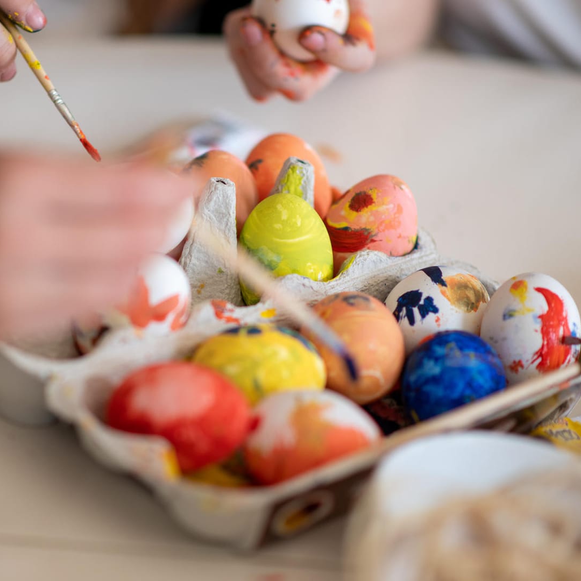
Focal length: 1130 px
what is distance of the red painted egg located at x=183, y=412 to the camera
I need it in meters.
0.404 m
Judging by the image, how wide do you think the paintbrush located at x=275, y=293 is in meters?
0.007 m
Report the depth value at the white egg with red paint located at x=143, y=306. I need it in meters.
0.452 m
